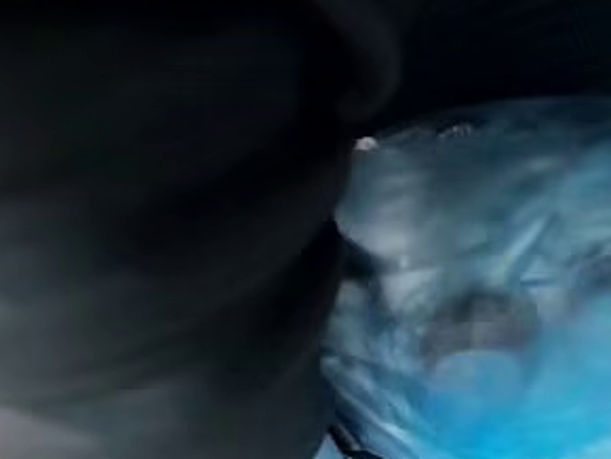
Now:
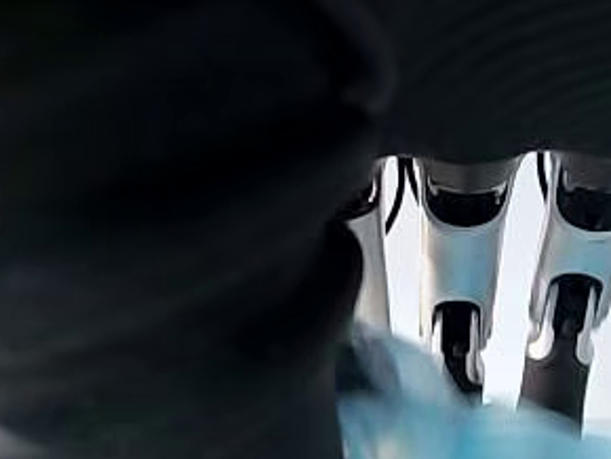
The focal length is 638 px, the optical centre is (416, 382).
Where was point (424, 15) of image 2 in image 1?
on the gripper
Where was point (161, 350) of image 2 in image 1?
on the gripper
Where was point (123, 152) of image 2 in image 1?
on the gripper
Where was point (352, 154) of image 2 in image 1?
on the gripper
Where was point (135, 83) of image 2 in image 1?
on the gripper
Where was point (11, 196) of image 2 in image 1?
on the gripper
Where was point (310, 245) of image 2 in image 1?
on the gripper
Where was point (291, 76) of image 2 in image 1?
on the gripper
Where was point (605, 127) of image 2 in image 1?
on the gripper
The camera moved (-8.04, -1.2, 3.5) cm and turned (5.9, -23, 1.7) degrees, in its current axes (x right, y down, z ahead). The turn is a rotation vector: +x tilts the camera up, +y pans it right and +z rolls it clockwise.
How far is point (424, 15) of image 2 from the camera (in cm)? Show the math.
Match in image 1: it moves with the camera, so can't triangulate
Depth: about 5.6 cm
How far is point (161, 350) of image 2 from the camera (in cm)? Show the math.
Match in image 1: it moves with the camera, so can't triangulate
Depth: about 5.8 cm
